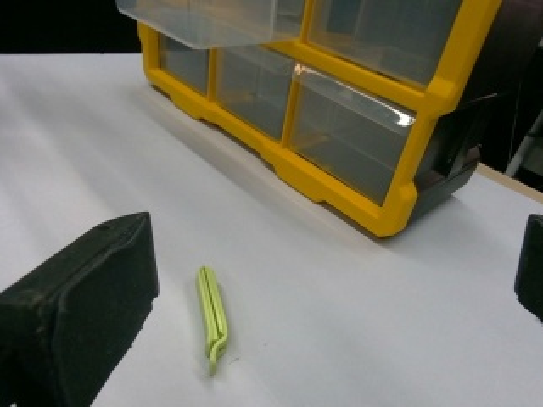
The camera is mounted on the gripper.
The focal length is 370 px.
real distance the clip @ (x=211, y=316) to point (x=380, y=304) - 0.112 meters
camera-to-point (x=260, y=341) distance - 0.208 meters
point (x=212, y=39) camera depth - 0.250 meters
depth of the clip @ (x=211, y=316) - 0.201 meters
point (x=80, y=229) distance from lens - 0.263 meters
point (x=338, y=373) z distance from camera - 0.196 meters
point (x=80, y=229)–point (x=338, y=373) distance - 0.193 meters
